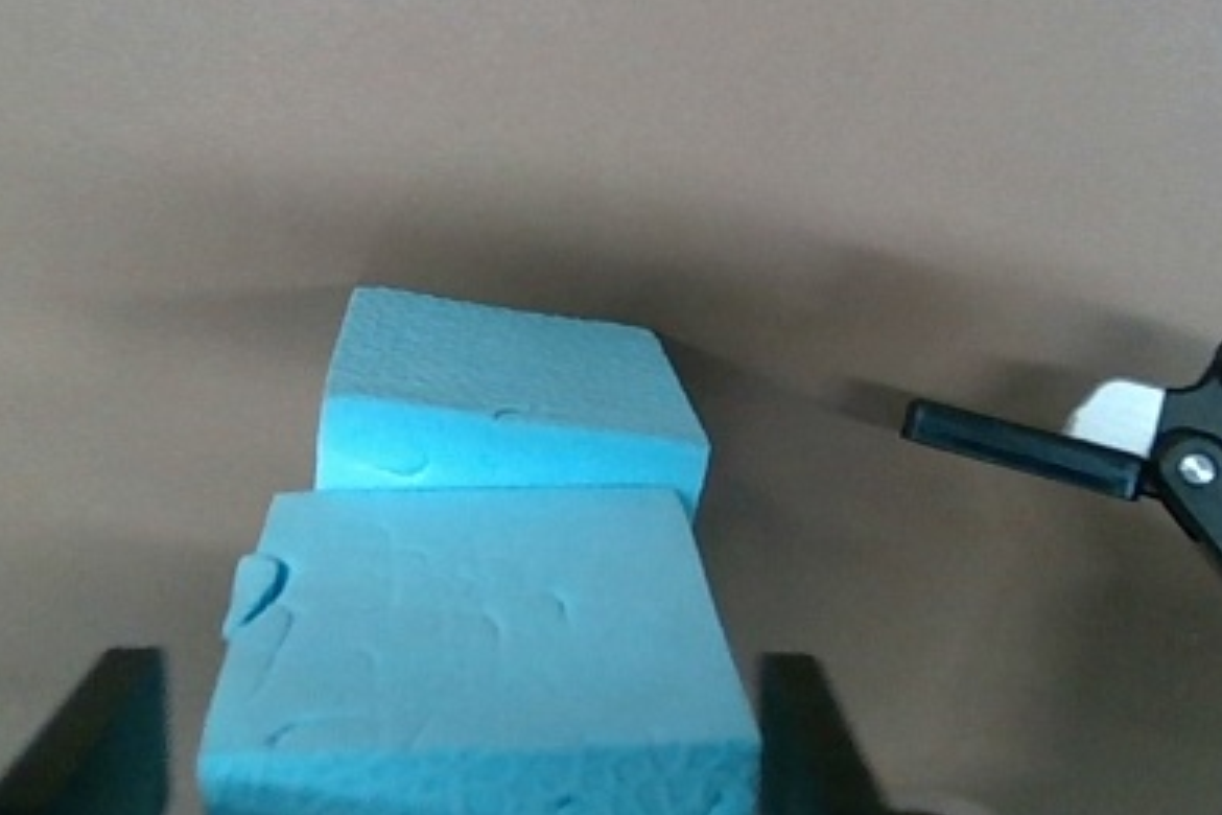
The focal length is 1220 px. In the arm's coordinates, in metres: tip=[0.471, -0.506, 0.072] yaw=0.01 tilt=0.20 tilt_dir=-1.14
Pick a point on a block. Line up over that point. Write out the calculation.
Block: at (477, 766)
Going straight down, the gripper lands at: (463, 698)
Error right in the image ≈ 0.001 m
Error up in the image ≈ 0.020 m (measured in the arm's xy plane; from this camera angle, the point appears below the landing spot)
Image right, in the arm's axes = (cos(yaw), sin(yaw)) = (cos(0.01), sin(0.01)) = (1.000, 0.010)
Image up, in the arm's axes = (-sin(yaw), cos(yaw)) = (-0.010, 1.000)
Move = error right × image right + error up × image up = 0.001 × (1.000, 0.010) + 0.020 × (-0.010, 1.000) = (0.001, 0.020) m
New position = tip + move = (0.471, -0.506) + (0.001, 0.020) = (0.472, -0.486) m
Length of the move = √(0.001² + 0.020²) = 0.02002 m
Lined up to begin with (within 0.02 m)? 0.02002 ≥ 0.02, so no
